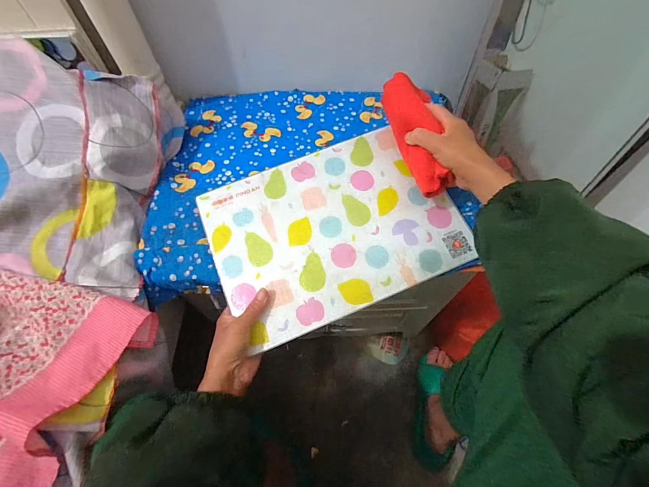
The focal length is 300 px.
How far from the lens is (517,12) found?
43.08 inches

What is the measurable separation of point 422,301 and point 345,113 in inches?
17.33

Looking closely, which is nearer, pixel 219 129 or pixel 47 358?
pixel 47 358

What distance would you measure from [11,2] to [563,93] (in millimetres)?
1329

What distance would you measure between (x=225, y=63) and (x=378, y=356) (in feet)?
2.531

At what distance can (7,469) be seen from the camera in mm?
289

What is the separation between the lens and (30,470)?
296 mm

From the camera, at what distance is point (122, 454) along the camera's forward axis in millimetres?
267

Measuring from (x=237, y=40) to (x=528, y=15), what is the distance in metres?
1.106

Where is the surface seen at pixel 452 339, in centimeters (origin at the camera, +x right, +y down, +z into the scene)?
(32.0, 24.1, 74.6)

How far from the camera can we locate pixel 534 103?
106.0 cm

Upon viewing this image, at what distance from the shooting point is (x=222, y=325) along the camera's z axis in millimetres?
379

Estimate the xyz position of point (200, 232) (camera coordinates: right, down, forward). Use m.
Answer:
(-0.181, -0.016, 0.435)

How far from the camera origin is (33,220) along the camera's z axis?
0.399 meters

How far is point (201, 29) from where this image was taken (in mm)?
522

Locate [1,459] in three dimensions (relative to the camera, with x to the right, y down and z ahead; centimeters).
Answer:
(-31.7, 21.1, 29.1)

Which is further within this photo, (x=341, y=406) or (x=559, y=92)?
(x=559, y=92)

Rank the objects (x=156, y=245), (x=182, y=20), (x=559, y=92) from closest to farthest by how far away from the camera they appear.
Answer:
(x=156, y=245), (x=182, y=20), (x=559, y=92)

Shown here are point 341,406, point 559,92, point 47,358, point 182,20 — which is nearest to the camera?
point 47,358

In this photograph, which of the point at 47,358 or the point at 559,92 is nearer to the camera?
the point at 47,358

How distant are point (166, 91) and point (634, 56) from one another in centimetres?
107.9

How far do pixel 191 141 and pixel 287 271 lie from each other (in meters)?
0.322

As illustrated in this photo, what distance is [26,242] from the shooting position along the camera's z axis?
39.5cm
